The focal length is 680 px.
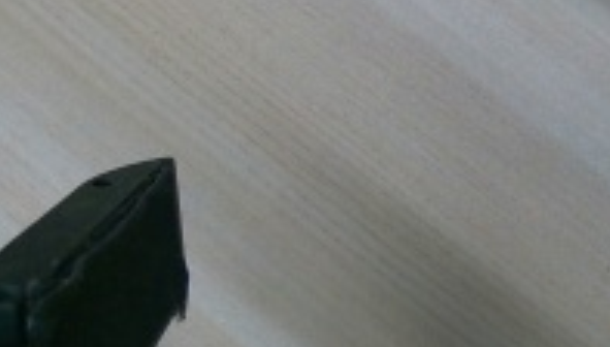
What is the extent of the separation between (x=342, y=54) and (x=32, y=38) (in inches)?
2.95

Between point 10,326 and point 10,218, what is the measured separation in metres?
0.107

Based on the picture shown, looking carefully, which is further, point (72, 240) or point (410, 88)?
point (410, 88)

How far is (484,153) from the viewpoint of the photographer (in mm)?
152

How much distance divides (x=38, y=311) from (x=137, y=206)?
2.1 centimetres

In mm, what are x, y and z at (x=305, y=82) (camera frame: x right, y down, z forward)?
(1, -22, 161)

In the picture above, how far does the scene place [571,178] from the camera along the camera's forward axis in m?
0.149

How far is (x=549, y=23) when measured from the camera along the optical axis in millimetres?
155

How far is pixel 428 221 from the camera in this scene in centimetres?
15.1

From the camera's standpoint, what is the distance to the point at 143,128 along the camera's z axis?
0.164 metres

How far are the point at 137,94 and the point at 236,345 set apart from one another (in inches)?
2.47

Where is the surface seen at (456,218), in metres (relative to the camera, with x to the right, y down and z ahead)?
(0.035, 0.010, 0.151)

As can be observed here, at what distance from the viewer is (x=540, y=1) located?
15.7 centimetres

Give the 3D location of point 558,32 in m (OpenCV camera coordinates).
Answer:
(0.061, -0.034, 0.155)

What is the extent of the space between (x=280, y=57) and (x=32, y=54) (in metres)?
0.060

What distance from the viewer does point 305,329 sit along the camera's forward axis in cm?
15.1

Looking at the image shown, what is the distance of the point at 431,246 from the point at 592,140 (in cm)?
4.5

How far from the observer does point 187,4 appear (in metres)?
0.168

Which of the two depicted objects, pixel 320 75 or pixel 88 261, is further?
pixel 320 75

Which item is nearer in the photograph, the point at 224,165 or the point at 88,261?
the point at 88,261

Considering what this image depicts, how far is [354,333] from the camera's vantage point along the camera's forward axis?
150 mm
